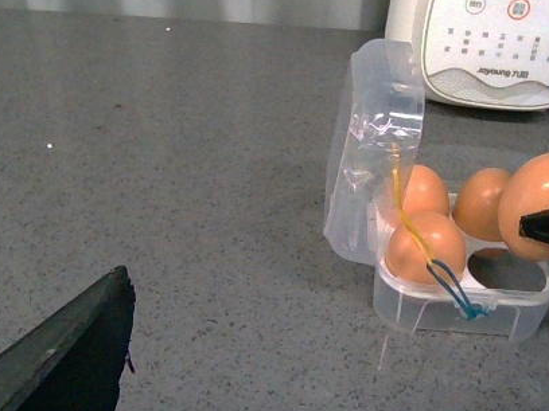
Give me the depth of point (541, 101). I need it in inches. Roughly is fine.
19 in
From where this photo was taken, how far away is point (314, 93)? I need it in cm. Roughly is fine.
56 cm
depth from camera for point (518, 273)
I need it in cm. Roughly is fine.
29 cm
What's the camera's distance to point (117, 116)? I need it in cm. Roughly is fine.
50 cm
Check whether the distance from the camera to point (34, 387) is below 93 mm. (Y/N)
Y
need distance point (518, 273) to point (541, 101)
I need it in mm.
268 mm
